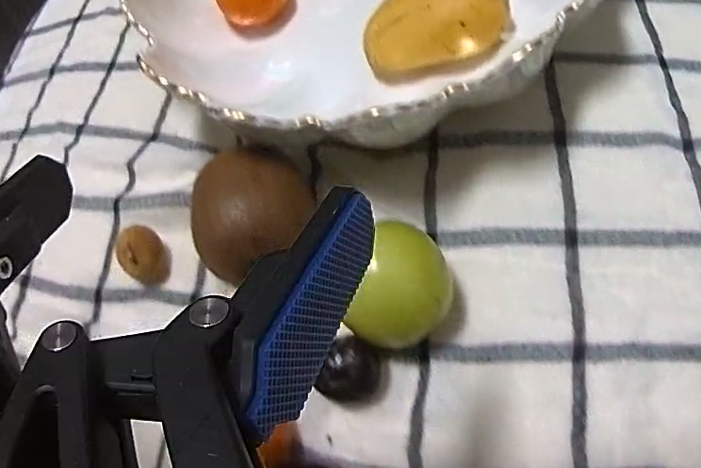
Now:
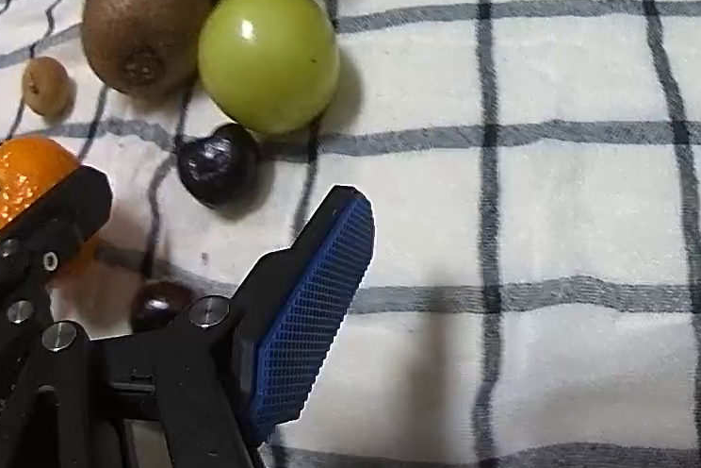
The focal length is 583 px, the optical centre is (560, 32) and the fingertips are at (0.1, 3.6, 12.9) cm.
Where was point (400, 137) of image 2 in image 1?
[503, 349]
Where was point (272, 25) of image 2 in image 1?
[396, 265]
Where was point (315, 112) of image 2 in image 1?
[429, 330]
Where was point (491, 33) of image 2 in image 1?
[577, 260]
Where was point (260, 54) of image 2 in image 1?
[387, 289]
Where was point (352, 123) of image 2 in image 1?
[459, 334]
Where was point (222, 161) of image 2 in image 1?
[352, 371]
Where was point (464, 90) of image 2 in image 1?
[556, 311]
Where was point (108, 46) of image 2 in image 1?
[229, 258]
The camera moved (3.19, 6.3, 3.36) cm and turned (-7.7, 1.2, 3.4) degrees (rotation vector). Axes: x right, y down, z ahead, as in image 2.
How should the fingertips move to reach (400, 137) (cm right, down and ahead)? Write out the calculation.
Match in image 1: (503, 349)
Lens distortion: too large to triangulate
Depth ~ 18.4 cm
Right of the camera ~ -5.2 cm
Down from the camera ~ 3.4 cm
From the fingertips = (right, down, depth) - fingertips = (-5.2, 3.4, 18.4) - (0.1, 3.6, 12.9) = (-5.3, -0.2, 5.5) cm
Between the fingers? no
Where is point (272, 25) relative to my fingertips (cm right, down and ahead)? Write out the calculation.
Match in image 1: (396, 265)
Lens distortion: too large to triangulate
Depth ~ 16.1 cm
Right of the camera ~ -8.7 cm
Down from the camera ~ -0.2 cm
From the fingertips = (right, down, depth) - fingertips = (-8.7, -0.2, 16.1) - (0.1, 3.6, 12.9) = (-8.8, -3.8, 3.2) cm
Between the fingers? no
